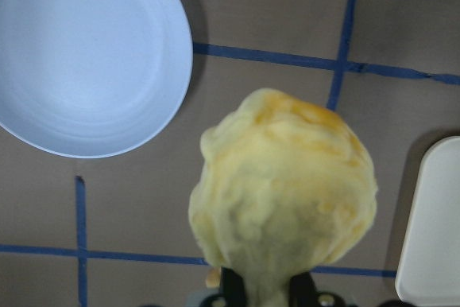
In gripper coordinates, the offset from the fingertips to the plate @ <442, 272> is 9.5 inches to the right, 5.4 inches down and 11.0 inches forward.
